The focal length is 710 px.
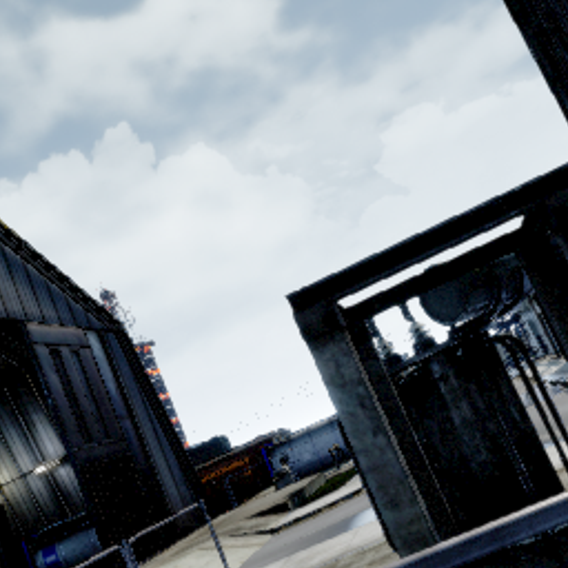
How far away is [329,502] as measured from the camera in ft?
83.5

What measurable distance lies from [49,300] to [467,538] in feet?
103

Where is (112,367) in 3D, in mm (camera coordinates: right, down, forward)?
(-7974, 3999, 33731)

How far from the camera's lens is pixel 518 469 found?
28.9ft

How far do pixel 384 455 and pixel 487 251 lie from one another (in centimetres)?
312

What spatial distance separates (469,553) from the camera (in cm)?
176

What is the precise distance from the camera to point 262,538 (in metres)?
24.8

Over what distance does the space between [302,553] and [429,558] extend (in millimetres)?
16315

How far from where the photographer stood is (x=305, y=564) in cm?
1543

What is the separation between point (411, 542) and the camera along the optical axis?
17.4ft

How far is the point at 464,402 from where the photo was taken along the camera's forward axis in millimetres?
9421

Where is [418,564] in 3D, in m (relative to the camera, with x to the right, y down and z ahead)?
(0.35, 0.72, 1.79)

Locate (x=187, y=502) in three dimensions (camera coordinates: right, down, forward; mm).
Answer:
(-4644, 10857, 35004)

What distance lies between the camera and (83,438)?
94.5 feet

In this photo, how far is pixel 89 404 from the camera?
98.8 ft
